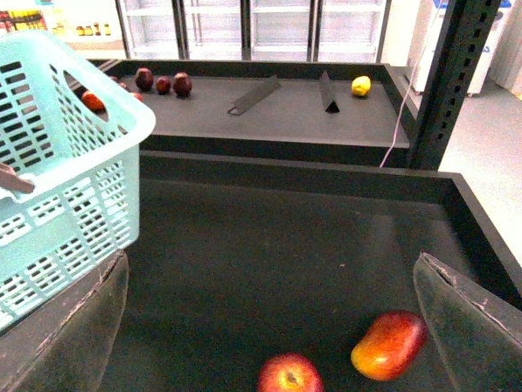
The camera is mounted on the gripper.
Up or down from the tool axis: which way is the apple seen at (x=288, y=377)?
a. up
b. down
b
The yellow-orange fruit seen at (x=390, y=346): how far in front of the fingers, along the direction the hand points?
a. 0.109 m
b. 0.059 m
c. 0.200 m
c
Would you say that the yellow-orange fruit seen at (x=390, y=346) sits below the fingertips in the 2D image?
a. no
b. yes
b
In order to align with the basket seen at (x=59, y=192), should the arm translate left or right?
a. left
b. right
a
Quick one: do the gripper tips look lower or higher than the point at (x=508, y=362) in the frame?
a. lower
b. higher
b
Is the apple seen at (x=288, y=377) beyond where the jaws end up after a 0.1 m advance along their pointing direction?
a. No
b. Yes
b
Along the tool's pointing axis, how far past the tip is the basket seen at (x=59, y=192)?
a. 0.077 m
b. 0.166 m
b
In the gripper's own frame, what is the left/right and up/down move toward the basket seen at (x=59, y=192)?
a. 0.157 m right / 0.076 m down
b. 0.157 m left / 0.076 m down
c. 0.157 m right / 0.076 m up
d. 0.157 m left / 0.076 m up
b
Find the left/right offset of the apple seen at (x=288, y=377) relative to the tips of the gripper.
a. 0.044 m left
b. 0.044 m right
b
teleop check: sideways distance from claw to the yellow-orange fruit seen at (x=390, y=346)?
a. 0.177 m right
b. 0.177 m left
a
